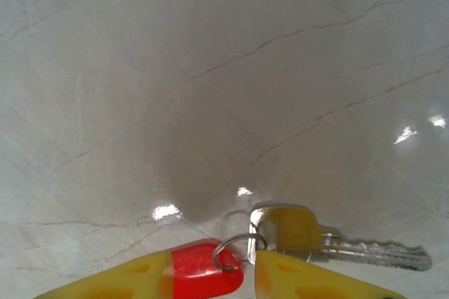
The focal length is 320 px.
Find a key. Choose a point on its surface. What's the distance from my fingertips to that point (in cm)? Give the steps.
Where the fingertips would meet: at (212, 267), depth: about 9.3 cm
Key: at (309, 241), depth: about 9.5 cm
Ahead = object depth - fingertip depth = 9.5 - 9.3 = 0.2 cm
Right of the fingertips: about 2.9 cm
Down from the fingertips: about -0.7 cm
Straight-line distance = sqrt(ahead^2 + right^2 + down^2) = sqrt(0.2^2 + 2.9^2 + (-0.7)^2) = 3.0 cm
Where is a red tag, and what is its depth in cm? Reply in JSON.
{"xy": [198, 280], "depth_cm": 10.7}
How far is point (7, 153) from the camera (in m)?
0.106
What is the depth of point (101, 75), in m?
0.088
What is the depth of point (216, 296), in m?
0.114
